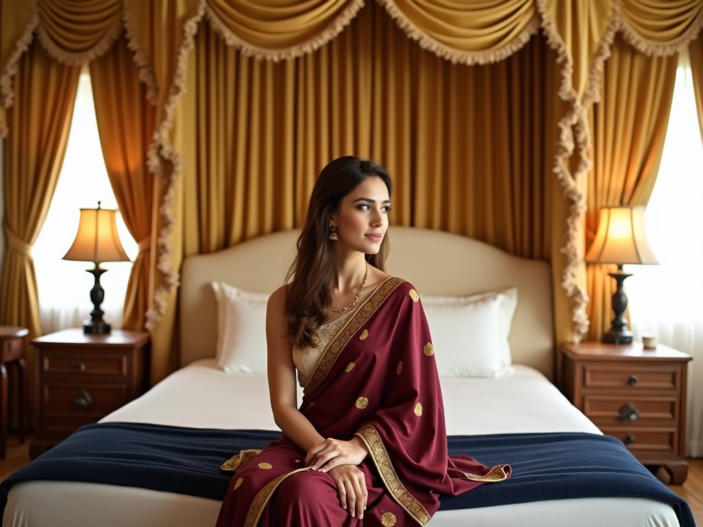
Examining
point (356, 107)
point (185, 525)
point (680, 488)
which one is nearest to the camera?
point (185, 525)

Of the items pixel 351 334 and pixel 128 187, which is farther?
pixel 128 187

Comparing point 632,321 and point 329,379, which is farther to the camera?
point 632,321

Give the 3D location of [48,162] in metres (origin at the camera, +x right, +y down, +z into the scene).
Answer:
(-1.71, -0.57, 4.04)

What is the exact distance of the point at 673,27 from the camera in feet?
11.9

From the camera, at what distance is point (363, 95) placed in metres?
3.92

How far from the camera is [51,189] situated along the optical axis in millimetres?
4082

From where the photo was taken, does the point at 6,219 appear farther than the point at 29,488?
Yes

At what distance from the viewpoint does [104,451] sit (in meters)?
2.32

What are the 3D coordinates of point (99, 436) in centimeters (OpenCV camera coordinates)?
(-88, 60, 249)

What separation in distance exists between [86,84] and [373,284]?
8.68 ft

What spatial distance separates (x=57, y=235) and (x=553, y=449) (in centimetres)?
307

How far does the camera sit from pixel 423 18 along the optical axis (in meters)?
3.55

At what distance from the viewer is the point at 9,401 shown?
411 centimetres

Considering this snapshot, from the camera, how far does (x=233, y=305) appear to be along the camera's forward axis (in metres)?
3.62

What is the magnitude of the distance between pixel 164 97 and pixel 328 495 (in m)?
2.53

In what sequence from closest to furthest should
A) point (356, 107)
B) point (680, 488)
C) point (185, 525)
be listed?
point (185, 525)
point (680, 488)
point (356, 107)

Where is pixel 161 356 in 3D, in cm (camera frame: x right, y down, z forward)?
(-100, 49, 376)

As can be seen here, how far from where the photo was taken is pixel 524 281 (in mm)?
3732

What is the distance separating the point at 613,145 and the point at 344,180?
2.20 meters

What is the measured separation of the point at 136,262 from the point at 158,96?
94cm

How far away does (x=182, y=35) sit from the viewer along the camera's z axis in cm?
363

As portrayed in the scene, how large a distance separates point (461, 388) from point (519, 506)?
118 centimetres
